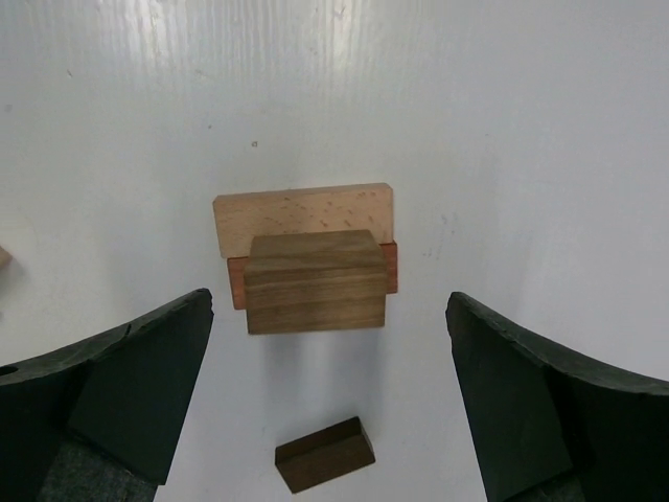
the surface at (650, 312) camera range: 27.0 cm.
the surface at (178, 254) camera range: 22.0 cm.
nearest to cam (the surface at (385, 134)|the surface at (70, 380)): The surface at (70, 380).
